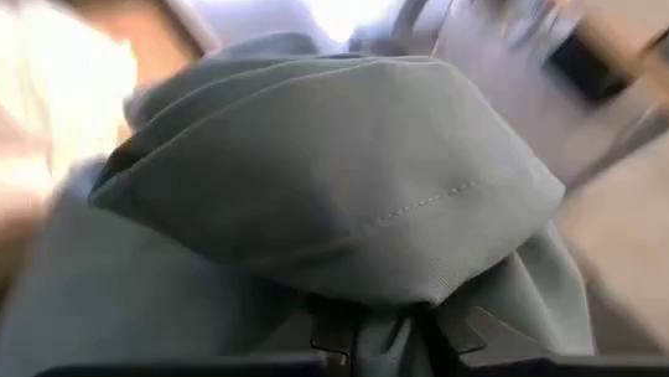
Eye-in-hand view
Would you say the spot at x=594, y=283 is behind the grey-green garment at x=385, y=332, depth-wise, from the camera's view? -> yes
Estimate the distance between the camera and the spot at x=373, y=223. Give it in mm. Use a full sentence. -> Along the camera's viewing axis, the spot at x=373, y=223 is 83 mm out.
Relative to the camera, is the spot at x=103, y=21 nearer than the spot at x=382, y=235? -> no
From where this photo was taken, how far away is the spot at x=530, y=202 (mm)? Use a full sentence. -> From the viewpoint of this photo, the spot at x=530, y=202 is 97 mm away.
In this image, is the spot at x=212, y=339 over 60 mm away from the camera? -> yes
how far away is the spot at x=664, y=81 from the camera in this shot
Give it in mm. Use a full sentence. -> The spot at x=664, y=81 has a depth from the camera of 1286 mm.
